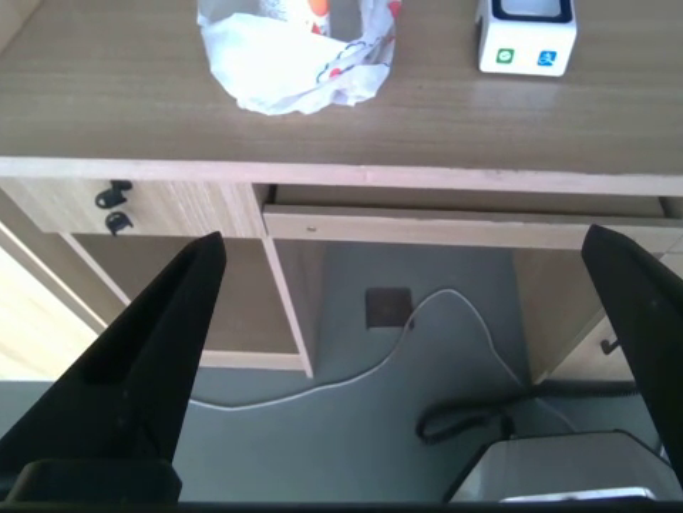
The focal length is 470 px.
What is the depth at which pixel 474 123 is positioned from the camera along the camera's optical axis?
50.0 centimetres

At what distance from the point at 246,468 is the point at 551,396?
68.3 centimetres

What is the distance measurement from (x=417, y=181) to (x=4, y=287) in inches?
24.55

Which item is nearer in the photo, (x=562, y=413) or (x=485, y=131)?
(x=485, y=131)

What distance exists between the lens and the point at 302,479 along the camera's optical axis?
97.7 centimetres

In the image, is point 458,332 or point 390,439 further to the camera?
point 458,332

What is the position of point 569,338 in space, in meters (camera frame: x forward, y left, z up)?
(0.859, -0.418, -0.151)

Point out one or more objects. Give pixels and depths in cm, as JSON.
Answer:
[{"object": "shallow drawer", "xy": [473, 225], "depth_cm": 56.2}, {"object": "bag", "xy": [286, 52], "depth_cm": 46.7}]

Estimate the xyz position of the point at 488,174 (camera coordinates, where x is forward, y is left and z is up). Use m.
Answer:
(0.464, -0.144, 0.079)

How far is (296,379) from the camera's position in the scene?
3.605ft

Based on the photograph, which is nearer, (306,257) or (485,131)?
(485,131)

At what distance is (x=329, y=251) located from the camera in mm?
1284

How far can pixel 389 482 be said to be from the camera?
3.164 feet

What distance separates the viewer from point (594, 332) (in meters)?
0.783

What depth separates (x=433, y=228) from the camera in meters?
0.574

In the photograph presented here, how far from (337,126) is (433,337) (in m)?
0.749

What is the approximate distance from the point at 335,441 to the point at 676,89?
2.817ft

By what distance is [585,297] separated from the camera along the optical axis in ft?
2.627
